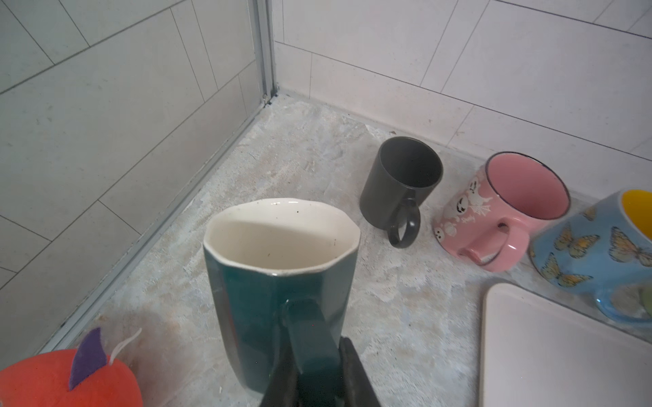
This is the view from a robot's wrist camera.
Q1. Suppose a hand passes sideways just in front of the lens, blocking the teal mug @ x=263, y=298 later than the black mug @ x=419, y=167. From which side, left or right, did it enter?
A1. right

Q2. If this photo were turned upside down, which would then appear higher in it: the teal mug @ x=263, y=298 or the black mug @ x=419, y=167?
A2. the teal mug

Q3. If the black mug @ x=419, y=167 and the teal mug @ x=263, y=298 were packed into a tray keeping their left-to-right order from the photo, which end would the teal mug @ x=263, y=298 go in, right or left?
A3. left

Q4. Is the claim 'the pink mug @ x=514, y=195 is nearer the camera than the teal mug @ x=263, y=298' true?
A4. no

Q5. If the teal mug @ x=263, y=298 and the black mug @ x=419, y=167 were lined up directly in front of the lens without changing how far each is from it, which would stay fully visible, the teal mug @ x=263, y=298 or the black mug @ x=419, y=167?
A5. the teal mug

